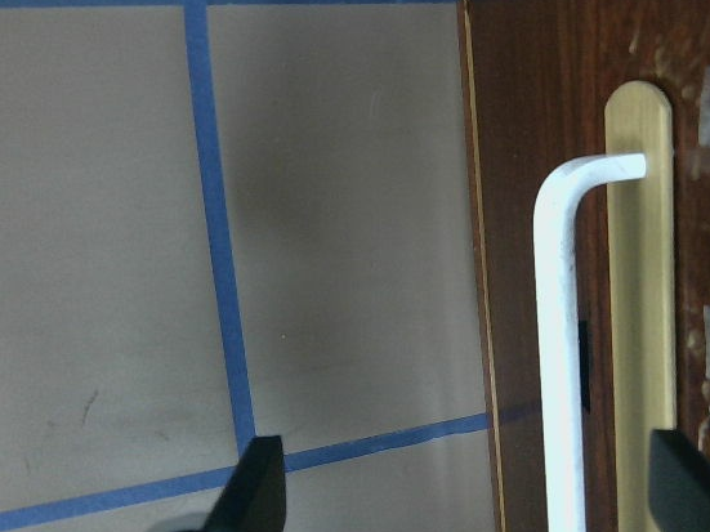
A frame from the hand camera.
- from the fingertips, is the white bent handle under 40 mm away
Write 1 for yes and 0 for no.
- 0
